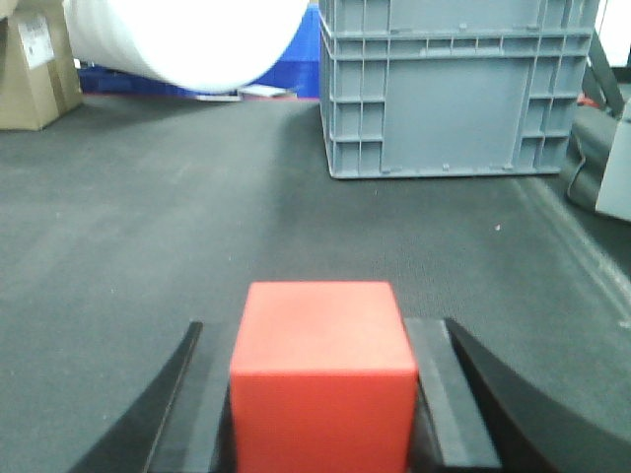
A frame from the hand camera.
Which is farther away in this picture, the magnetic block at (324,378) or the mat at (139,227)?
the mat

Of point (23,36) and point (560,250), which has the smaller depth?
point (560,250)

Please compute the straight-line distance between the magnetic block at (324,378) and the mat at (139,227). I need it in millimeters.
about 668 mm

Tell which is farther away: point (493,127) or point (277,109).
point (277,109)

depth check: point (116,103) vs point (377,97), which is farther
point (116,103)

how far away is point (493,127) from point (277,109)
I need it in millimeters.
about 625 mm

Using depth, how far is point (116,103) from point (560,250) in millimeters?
about 1177 mm

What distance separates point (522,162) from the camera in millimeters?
about 847 mm

